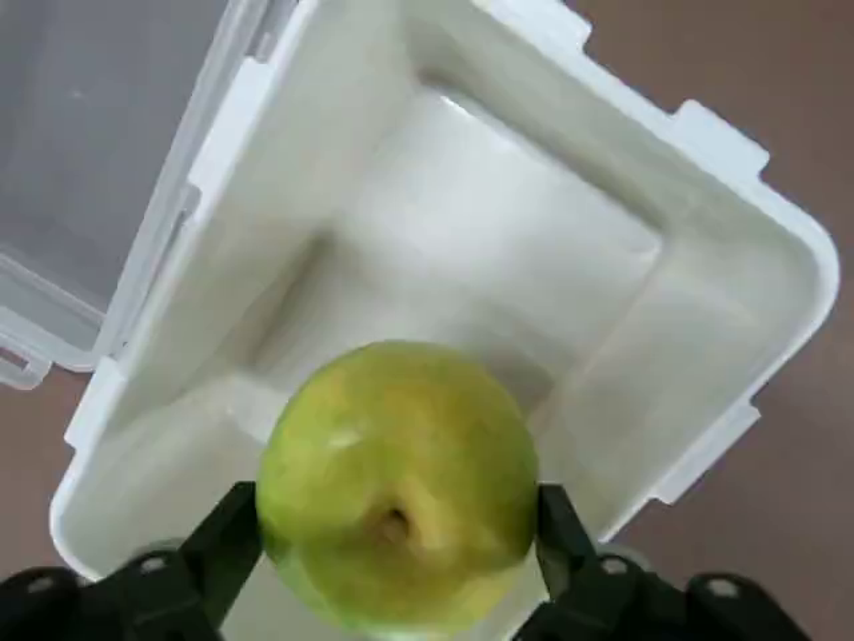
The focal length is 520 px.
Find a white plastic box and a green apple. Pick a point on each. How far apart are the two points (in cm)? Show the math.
White plastic box: at (746, 269), depth ≈ 15.3 cm
Green apple: at (395, 484), depth ≈ 11.9 cm
Gap across the image ≈ 11.5 cm
Depth gap = 15.3 − 11.9 = 3.4 cm
Straight-line distance = √(gap across the image² + depth gap²) = √(11.5² + 3.4²) = 12.0 cm
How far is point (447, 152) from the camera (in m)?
0.217
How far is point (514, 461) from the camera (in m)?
0.130
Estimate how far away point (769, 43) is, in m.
0.199
